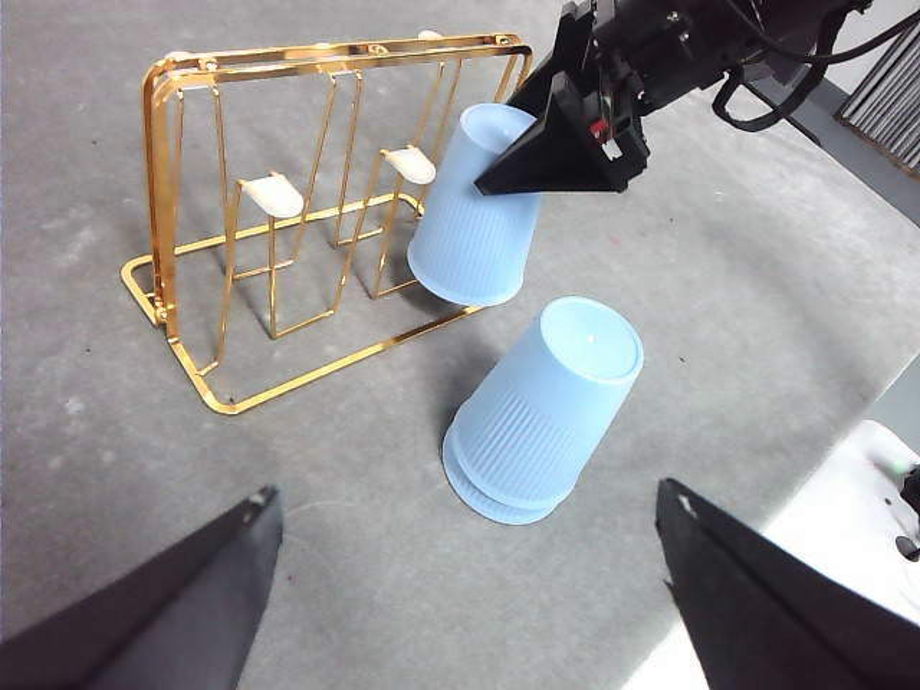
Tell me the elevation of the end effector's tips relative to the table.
9.4 in
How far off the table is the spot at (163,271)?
2.3 in
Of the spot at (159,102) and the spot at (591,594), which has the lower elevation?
the spot at (591,594)
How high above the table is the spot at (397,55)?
6.9 in
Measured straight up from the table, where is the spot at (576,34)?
7.9 in
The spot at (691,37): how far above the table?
9.2 in
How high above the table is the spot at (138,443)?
0.0 in
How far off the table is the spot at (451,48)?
6.9 in
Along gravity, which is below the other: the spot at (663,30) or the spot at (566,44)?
the spot at (566,44)
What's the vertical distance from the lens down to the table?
13.7 in
